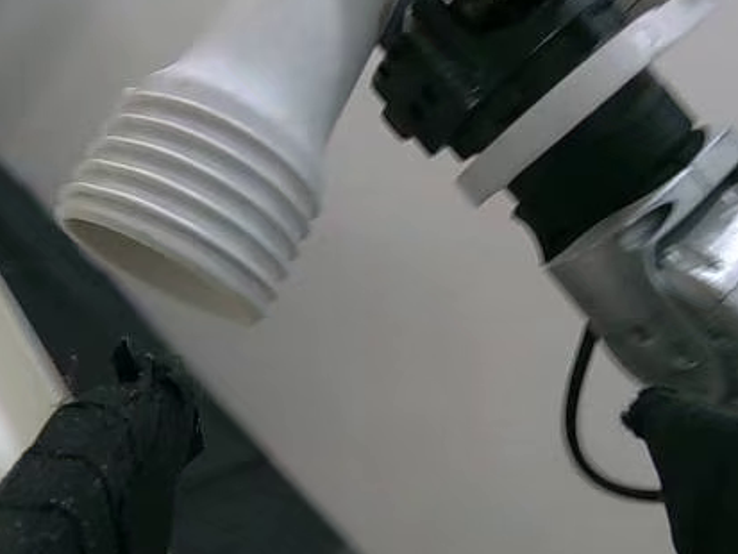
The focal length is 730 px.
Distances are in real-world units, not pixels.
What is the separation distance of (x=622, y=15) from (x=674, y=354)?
0.291 ft

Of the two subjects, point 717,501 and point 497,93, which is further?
point 497,93

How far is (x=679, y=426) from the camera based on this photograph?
94 millimetres

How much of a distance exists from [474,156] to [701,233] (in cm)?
6.2

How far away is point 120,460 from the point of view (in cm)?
7.4

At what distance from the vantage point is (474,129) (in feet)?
0.605

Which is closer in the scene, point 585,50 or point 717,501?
point 717,501

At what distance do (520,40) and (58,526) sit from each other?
0.150m

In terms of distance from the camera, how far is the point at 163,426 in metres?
0.088

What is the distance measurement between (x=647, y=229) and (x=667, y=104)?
32mm

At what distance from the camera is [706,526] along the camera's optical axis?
0.086m

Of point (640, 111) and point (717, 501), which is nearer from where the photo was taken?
point (717, 501)

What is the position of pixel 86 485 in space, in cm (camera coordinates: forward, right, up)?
(6.8, -2.7, -2.0)

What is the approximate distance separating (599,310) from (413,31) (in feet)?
0.291

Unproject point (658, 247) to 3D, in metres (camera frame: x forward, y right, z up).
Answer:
(0.187, 0.074, 0.007)

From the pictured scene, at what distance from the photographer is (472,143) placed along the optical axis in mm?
187

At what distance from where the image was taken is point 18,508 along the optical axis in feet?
0.211

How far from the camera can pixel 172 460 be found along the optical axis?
9.1cm

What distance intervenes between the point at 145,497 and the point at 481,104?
131mm

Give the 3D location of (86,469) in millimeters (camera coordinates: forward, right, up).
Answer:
(70, -28, -19)

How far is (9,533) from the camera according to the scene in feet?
0.202
